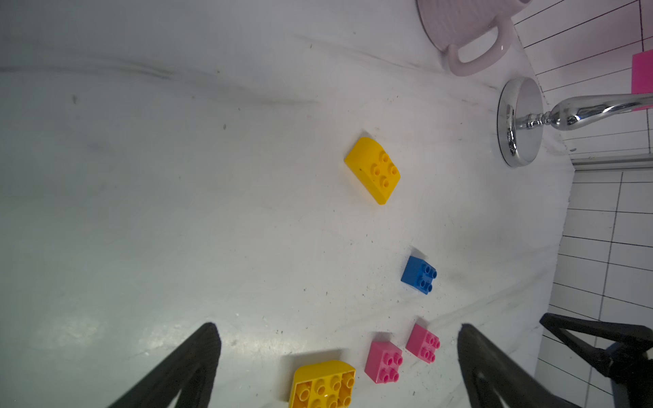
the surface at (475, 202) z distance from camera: 0.378 metres
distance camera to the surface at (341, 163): 0.223 metres
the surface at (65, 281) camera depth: 0.126 metres
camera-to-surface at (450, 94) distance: 0.318 metres
